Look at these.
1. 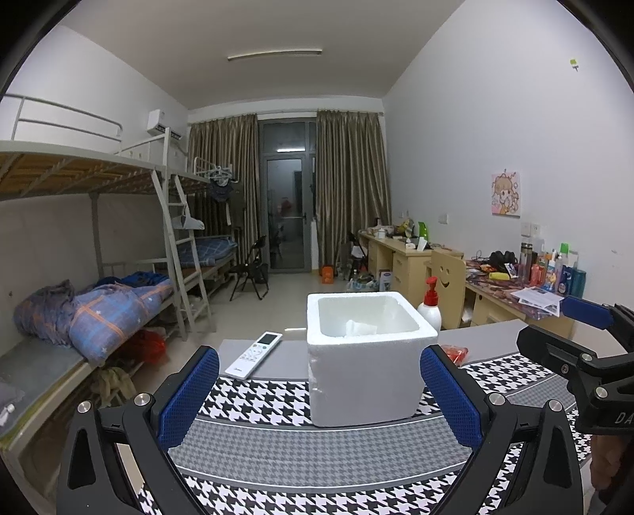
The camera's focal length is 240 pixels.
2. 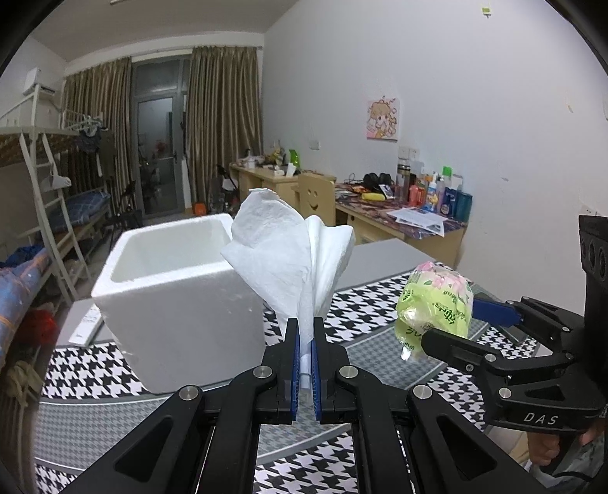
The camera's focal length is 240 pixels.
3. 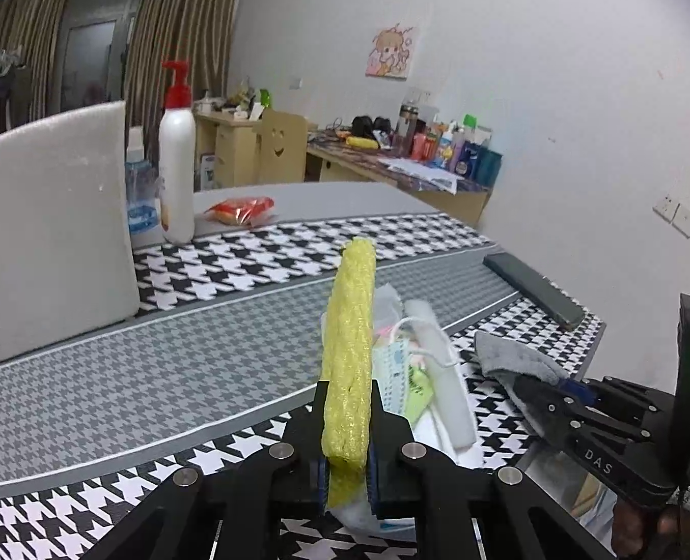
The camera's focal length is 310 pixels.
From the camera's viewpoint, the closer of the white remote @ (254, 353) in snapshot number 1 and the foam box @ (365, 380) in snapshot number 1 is the foam box.
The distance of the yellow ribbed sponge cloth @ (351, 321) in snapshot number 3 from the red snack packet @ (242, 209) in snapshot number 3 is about 0.31 metres.
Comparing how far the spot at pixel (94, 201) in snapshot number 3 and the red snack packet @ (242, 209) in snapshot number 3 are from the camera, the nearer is the spot at pixel (94, 201) in snapshot number 3.
